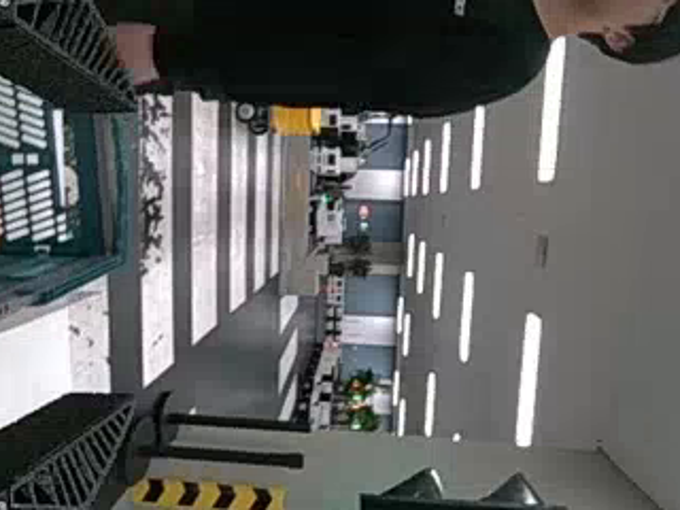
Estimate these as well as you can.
<question>Work out how far the spot at (x=134, y=268) is from the camera's viewpoint. Answer in meters. Roughly is fine. Digits only.</question>
<answer>2.3</answer>
<question>Quick one: depth of the spot at (x=602, y=287)? Answer in meters. Roughly is fine. Digits only.</question>
<answer>3.0</answer>
<question>please estimate depth for the spot at (x=351, y=158)
Answer in meters. Roughly is fine. Digits only.</question>
<answer>9.9</answer>
<question>how far away is the spot at (x=674, y=304) from the camera in this shot
Answer in meters. Roughly is fine. Digits only.</question>
<answer>2.4</answer>
